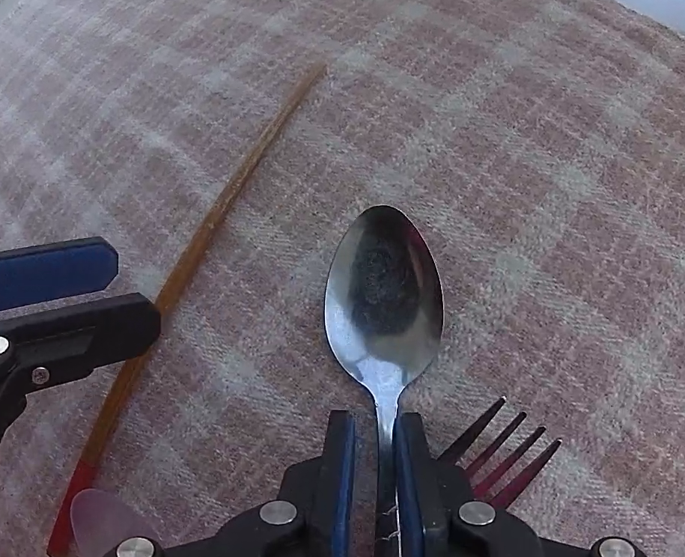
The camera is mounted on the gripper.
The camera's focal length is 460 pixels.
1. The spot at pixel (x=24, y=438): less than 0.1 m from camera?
no
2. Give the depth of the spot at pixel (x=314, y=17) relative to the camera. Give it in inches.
7 in
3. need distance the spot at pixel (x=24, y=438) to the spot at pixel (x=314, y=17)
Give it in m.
0.22 m
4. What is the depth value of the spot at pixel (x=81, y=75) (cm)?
21 cm
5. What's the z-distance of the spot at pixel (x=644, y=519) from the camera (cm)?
10 cm
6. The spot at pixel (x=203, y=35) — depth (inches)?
8 in
